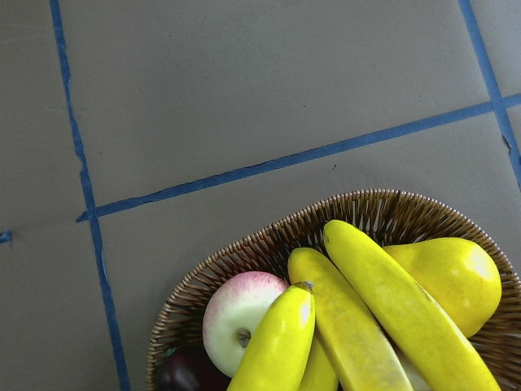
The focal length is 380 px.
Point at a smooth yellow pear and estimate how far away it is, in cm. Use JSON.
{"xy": [453, 268], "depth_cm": 22.9}
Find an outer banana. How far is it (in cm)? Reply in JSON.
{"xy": [415, 321], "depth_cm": 20.1}
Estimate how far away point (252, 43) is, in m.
0.346
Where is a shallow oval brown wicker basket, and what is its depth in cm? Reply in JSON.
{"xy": [393, 216], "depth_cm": 29.1}
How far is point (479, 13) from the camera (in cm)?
33.8
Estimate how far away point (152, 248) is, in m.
0.332
